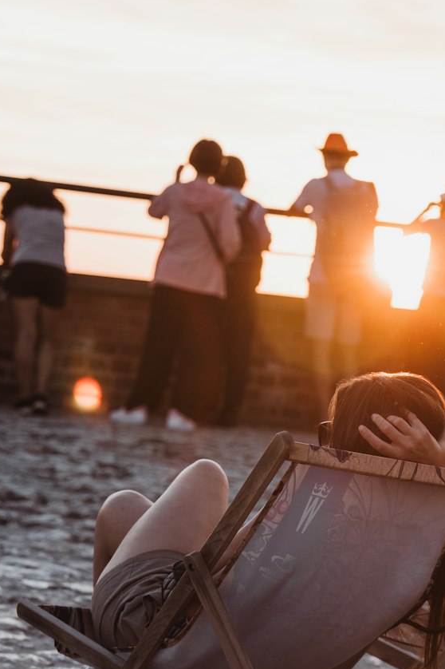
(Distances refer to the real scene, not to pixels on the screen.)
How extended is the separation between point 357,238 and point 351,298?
733 millimetres

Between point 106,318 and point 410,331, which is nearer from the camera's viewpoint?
point 410,331

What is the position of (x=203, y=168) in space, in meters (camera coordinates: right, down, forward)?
(-0.14, -1.23, 11.62)

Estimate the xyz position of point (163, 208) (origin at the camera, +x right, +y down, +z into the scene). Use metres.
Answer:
(-0.44, -0.95, 11.87)

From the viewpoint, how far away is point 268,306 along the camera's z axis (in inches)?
540

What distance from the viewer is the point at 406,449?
3446 millimetres

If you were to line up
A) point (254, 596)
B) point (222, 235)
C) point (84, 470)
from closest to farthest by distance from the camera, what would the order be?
point (254, 596), point (84, 470), point (222, 235)

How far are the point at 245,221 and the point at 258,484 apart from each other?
926 centimetres

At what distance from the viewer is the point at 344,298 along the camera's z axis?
12255mm

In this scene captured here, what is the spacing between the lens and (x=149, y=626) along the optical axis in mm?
3492

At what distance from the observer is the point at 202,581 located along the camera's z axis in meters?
3.37

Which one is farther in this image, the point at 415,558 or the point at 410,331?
the point at 410,331

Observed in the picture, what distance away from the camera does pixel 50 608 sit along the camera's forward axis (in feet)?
12.6

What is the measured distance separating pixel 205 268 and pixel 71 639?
8.40 m

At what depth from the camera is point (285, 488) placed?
132 inches

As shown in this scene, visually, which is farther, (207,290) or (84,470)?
(207,290)

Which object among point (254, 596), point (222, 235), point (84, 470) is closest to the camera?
point (254, 596)

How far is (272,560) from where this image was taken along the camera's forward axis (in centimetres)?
337

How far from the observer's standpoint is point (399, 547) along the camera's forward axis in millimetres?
3406

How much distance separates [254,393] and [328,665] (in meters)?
10.3

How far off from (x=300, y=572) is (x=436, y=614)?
484mm

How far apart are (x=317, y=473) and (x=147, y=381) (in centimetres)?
911

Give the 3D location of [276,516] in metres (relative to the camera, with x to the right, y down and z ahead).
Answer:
(0.11, 0.39, 3.36)
